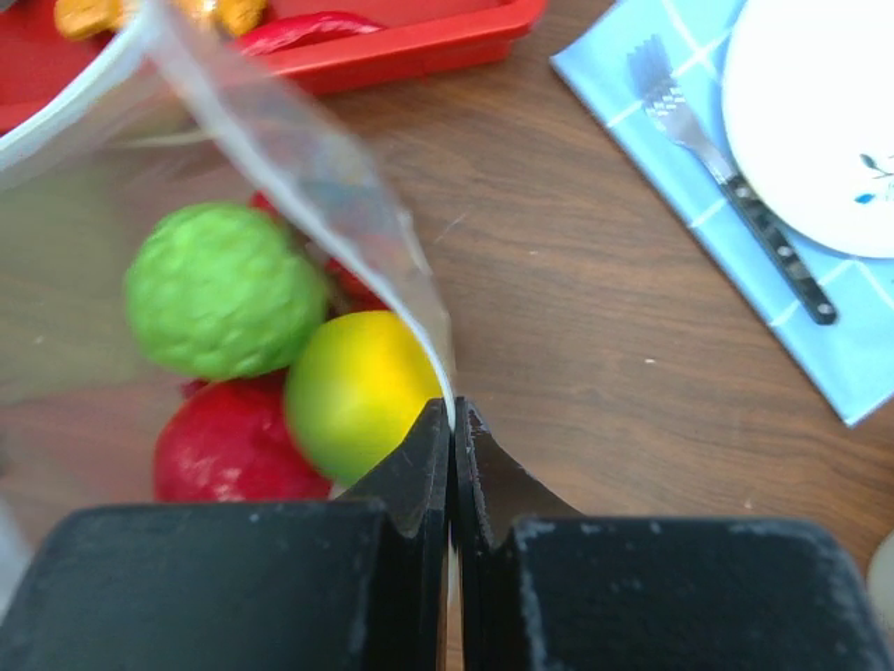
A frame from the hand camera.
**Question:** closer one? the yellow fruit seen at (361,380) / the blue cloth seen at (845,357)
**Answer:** the yellow fruit

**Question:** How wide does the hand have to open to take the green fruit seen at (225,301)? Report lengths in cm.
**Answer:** 7.0 cm

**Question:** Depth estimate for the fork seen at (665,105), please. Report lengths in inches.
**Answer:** 13.8 in

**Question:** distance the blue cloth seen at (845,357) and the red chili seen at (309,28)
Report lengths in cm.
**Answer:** 39.9 cm

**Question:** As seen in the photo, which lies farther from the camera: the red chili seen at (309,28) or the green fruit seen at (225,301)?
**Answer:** the red chili

